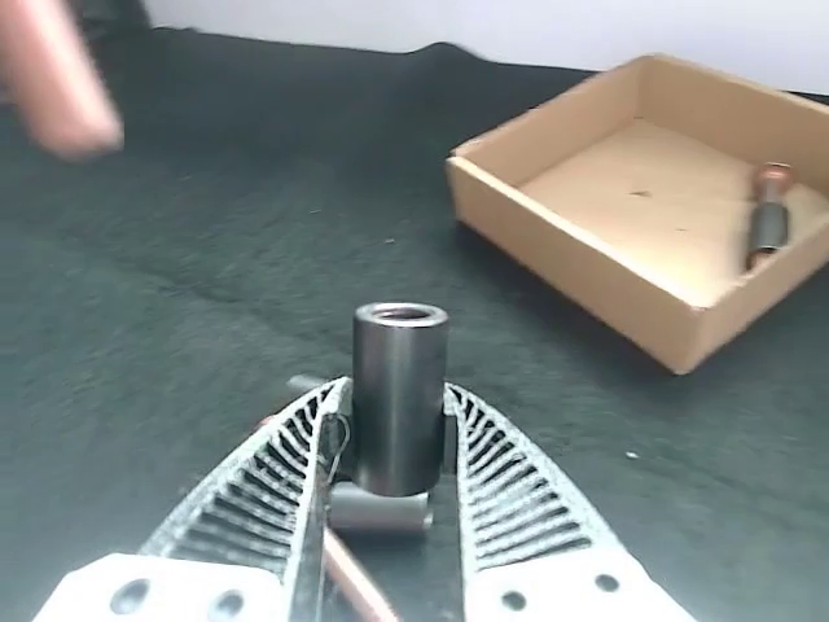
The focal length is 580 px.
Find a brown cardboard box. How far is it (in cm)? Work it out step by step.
Position in the image: (614, 188)
Endpoints: (552, 100), (806, 278)
Size in pixels = √((806 − 552)² + (278 − 100)²) = 310 px
Real size ≈ 16.8 cm
Depth = focal length × real size / size in pixels = 580 × 16.8 / 310 = 31.4 cm
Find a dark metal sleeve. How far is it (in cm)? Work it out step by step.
Position in the image: (402, 337)
Endpoints: (396, 495), (401, 304)
Size in pixels = √((401 − 396)² + (495 − 304)²) = 191 px
Real size ≈ 4.1 cm
Depth = focal length × real size / size in pixels = 580 × 4.1 / 191 = 12.5 cm
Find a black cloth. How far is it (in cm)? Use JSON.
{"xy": [191, 268], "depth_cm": 34.2}
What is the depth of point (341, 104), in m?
0.476
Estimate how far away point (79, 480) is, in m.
0.246
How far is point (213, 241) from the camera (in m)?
0.359
